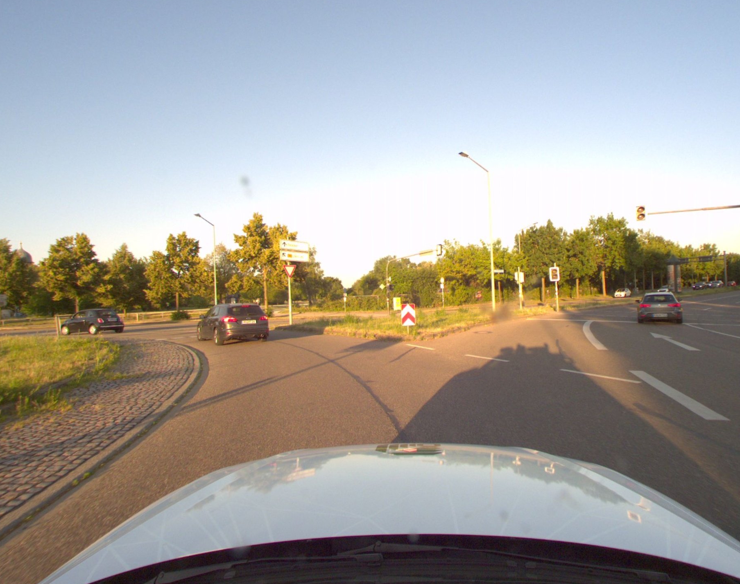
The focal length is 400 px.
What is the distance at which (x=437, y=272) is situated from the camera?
48617mm

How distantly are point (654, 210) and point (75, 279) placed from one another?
50.3m

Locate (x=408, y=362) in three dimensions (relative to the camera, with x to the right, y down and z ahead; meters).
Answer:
(0.93, 1.62, 9.15)

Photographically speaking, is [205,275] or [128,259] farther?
[128,259]

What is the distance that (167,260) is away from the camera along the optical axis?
1658 inches

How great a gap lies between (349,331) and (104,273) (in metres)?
40.0

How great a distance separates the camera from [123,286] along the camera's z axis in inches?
1805

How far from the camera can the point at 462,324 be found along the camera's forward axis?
55.8 ft

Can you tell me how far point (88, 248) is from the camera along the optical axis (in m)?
44.3

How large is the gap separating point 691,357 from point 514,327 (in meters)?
8.90

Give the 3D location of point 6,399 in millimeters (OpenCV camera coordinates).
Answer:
(-4987, 1476, 5953)

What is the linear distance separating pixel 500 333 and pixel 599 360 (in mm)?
6400

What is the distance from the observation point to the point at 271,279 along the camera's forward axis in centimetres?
3984

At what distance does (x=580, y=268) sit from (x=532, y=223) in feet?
45.0

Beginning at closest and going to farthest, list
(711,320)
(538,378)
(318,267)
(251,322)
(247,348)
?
(538,378)
(247,348)
(251,322)
(711,320)
(318,267)

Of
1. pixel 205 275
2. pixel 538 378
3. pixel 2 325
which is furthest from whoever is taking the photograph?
pixel 2 325

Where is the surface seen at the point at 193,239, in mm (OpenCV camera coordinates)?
(-18278, -5516, 43564)

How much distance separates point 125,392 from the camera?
22.4 feet

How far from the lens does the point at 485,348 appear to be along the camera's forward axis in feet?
36.0

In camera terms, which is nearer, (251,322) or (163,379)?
(163,379)

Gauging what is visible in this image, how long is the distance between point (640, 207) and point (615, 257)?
168ft

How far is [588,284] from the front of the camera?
238 ft

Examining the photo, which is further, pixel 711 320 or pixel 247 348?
pixel 711 320
